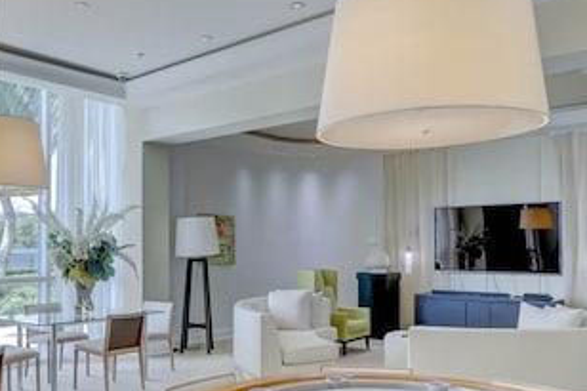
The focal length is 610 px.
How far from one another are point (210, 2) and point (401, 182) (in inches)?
223

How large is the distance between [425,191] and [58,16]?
20.1ft

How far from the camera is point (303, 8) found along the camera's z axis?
4506 mm

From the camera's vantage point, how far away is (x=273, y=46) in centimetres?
522

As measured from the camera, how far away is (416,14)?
64.6 inches

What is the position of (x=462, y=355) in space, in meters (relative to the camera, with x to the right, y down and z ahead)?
(1.07, 1.04, 4.01)

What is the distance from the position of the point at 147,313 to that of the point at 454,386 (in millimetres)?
3771

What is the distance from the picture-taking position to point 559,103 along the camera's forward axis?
755cm

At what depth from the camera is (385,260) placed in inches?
344

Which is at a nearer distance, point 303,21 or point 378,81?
point 378,81

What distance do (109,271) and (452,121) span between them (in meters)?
3.78

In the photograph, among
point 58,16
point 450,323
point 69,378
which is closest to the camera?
point 58,16

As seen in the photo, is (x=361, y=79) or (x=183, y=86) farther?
(x=183, y=86)

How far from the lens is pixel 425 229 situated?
917 cm

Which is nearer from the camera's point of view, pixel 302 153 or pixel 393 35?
pixel 393 35

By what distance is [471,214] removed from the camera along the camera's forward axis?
875 cm

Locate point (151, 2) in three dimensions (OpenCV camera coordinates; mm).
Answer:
(-1011, -1342, 4300)

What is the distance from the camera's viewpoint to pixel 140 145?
685 centimetres

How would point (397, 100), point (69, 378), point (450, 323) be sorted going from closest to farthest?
1. point (397, 100)
2. point (69, 378)
3. point (450, 323)

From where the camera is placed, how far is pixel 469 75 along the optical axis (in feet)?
5.22

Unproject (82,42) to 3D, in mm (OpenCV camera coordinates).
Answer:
(-1792, -1286, 5067)

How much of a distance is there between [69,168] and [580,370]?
205 inches

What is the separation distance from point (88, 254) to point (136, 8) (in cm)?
201
